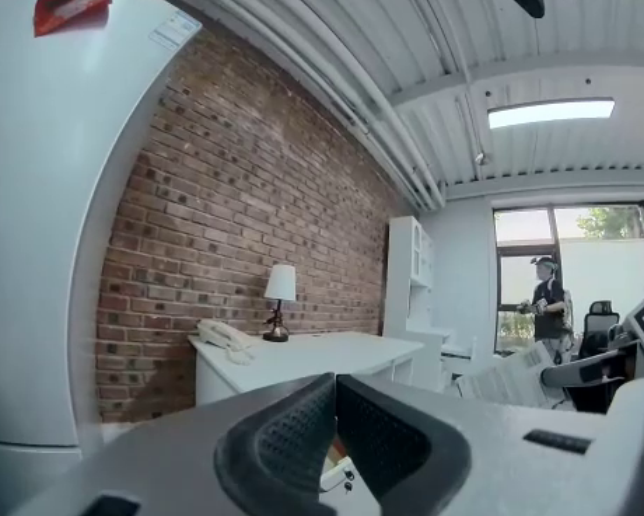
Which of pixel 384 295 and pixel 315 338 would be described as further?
pixel 384 295

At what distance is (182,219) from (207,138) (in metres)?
0.426

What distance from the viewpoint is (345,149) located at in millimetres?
1761

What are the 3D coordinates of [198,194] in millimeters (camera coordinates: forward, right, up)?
(875, -559, 293)

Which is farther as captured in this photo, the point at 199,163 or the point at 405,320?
the point at 405,320

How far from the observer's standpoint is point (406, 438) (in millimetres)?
56

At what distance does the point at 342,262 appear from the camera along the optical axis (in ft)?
5.367

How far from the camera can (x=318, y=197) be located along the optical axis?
4.824 feet

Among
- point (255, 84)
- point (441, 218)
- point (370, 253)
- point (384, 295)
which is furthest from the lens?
point (441, 218)

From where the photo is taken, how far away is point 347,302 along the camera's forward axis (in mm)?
1671

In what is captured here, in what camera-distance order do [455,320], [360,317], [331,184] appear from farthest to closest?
[455,320] → [360,317] → [331,184]

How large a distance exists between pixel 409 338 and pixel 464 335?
131.0 cm

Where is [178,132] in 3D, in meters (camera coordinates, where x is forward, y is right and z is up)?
(0.795, -0.649, 0.576)

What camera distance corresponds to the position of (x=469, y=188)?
272.1cm

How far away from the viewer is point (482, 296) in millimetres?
2395

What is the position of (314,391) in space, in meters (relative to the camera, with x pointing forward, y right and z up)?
(0.086, -0.004, -0.061)

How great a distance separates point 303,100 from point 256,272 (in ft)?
4.275

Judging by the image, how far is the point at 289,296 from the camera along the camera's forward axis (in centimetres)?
101.3

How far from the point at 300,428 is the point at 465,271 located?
323.3 centimetres

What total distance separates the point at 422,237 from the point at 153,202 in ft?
7.794

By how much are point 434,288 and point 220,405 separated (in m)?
3.204

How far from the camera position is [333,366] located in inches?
26.85

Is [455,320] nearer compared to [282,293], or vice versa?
[282,293]
